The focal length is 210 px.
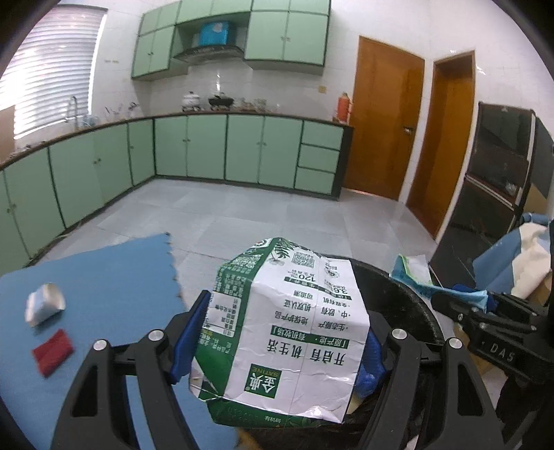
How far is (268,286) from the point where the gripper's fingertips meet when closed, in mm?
50

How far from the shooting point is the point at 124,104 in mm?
1636

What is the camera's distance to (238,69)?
1.840m

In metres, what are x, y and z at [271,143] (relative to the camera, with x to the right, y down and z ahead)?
(-0.048, -0.839, 1.805)

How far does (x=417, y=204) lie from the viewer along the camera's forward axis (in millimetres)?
2169

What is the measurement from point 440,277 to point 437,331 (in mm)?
1080

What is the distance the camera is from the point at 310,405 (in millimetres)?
62

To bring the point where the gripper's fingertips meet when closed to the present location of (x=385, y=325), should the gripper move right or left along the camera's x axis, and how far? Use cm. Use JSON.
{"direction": "right", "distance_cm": 4.8}

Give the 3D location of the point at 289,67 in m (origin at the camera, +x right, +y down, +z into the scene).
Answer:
(0.121, -1.694, 1.642)

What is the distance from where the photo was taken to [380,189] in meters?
2.363

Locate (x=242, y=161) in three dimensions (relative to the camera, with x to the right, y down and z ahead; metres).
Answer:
(-0.337, -0.709, 1.934)

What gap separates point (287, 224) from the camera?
1517 mm

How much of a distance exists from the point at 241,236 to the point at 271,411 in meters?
1.279

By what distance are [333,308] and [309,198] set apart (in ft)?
6.443

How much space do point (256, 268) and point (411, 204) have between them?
8.833ft

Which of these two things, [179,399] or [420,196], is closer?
[179,399]

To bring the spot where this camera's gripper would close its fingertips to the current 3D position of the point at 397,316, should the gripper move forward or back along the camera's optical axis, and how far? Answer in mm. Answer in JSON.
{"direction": "forward", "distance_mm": 181}

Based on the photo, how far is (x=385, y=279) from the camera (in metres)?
0.332

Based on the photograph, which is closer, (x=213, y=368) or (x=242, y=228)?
(x=213, y=368)

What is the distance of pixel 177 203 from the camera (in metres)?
1.633

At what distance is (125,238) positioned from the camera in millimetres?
1145

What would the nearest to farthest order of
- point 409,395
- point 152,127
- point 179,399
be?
point 409,395
point 179,399
point 152,127

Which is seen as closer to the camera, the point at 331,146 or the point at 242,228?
the point at 242,228

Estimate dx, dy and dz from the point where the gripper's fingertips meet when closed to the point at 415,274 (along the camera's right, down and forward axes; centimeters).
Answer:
(13.3, 0.3, 4.0)

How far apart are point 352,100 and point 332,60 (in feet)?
1.757

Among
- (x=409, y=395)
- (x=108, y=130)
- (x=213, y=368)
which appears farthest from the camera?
(x=108, y=130)

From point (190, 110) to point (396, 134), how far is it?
2357mm
